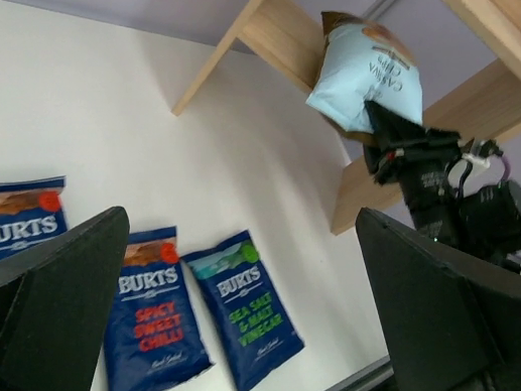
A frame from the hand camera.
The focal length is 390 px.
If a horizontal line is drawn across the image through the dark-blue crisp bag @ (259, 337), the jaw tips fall above it.
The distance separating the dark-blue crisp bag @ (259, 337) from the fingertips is 44.5 centimeters.
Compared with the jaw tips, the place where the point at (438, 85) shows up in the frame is higher.
